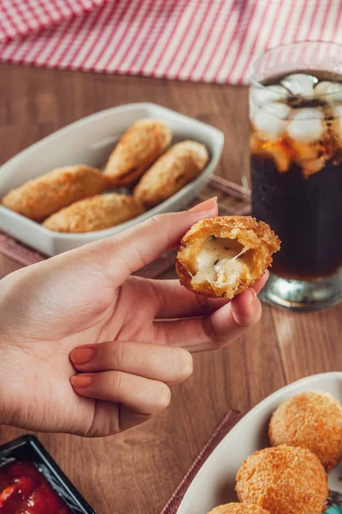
How broad is the round breaded ball @ (283, 481), in metres?
0.047

the breaded croquette @ (225, 254), width
Give it in metres.
0.042

What's the camera's distance to the round breaded ball @ (283, 481), in metres?
0.559

